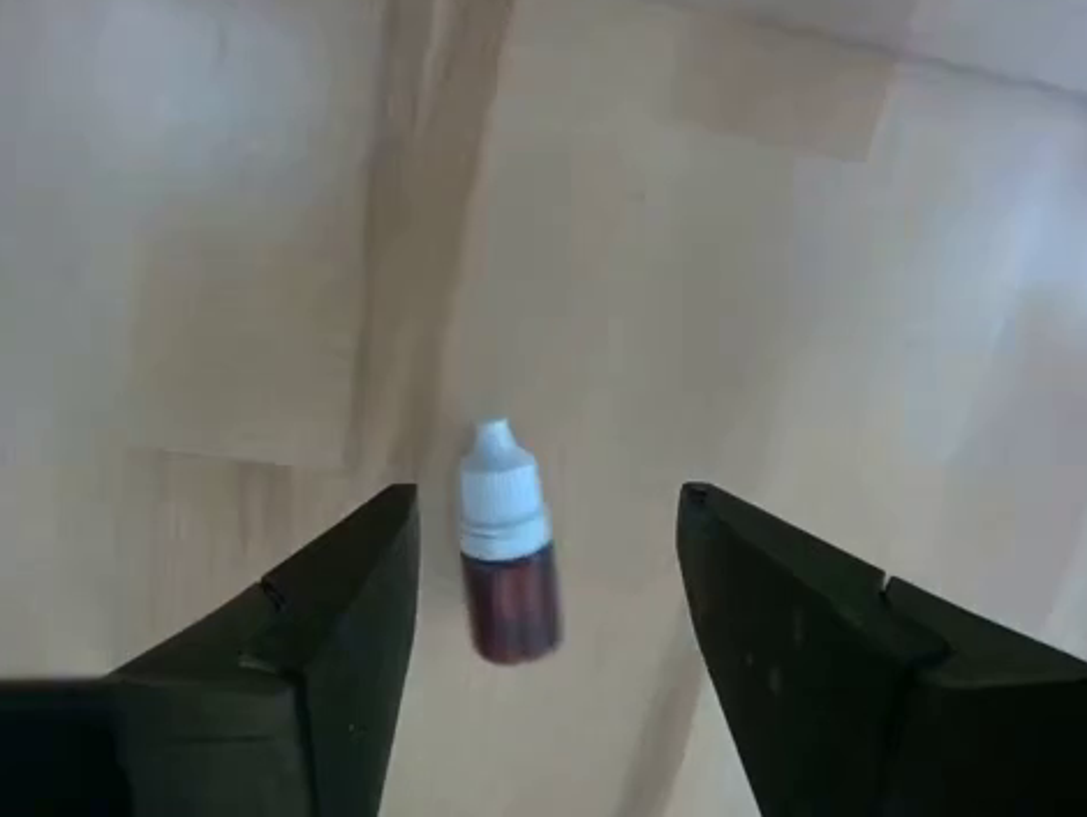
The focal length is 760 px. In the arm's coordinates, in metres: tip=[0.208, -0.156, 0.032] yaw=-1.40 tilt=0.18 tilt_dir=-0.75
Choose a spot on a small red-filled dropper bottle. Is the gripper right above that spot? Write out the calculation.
Small red-filled dropper bottle: pixel (505, 512)
Where the gripper would land: (521, 449)
Offset right in the picture ≈ -0.004 m
Offset up in the picture ≈ -0.011 m
Picture right, in the arm's axes = (cos(yaw), sin(yaw)) = (cos(-1.40), sin(-1.40)) = (0.170, -0.985)
Picture up, in the arm's axes = (-sin(yaw), cos(yaw)) = (0.985, 0.170)
Move = offset right · picture right + offset up · picture up = -0.004 · (0.170, -0.985) + (-0.011) · (0.985, 0.170) = (-0.012, 0.002) m
Goal = tip + move = (0.208, -0.156) + (-0.012, 0.002) = (0.196, -0.154) m
Distance to move = √((-0.012)² + 0.002²) = 0.012 m
Lined up (within 0.02 m)? 0.012 < 0.02, so yes
